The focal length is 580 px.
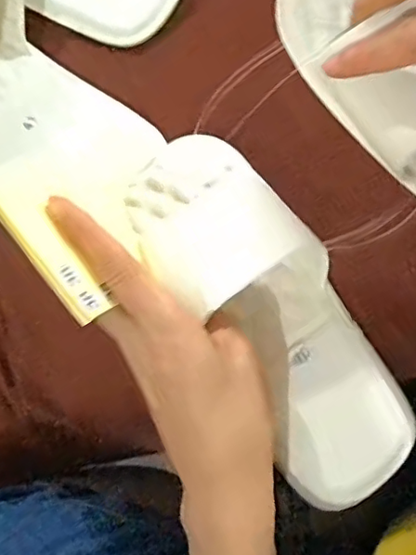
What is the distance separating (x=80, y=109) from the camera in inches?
15.20

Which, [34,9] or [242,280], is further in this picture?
[34,9]

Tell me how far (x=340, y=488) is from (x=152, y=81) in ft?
0.918

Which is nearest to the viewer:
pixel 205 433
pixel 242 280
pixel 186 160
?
pixel 205 433

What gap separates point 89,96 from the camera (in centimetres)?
38.9

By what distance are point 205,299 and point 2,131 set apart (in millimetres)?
175

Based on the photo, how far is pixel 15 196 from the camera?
0.920 ft

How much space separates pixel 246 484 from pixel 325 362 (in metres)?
0.086

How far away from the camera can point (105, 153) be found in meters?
0.370

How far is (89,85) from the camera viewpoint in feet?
1.287

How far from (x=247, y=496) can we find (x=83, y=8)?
32.7 cm

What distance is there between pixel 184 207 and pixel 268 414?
0.438ft

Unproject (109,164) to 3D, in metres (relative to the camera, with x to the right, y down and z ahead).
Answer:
(-0.059, -0.069, 0.366)

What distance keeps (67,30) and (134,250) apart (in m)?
0.178

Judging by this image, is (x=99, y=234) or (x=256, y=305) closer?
(x=99, y=234)

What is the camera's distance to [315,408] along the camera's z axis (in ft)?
1.036

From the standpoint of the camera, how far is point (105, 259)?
28.2cm

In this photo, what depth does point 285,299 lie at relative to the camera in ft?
1.097

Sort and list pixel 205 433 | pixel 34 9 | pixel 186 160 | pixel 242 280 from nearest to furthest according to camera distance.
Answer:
pixel 205 433 → pixel 242 280 → pixel 186 160 → pixel 34 9

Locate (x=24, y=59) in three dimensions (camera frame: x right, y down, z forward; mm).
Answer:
(-118, -142, 397)

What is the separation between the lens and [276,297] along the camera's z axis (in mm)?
336

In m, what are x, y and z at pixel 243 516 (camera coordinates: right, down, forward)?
(0.017, 0.112, 0.271)
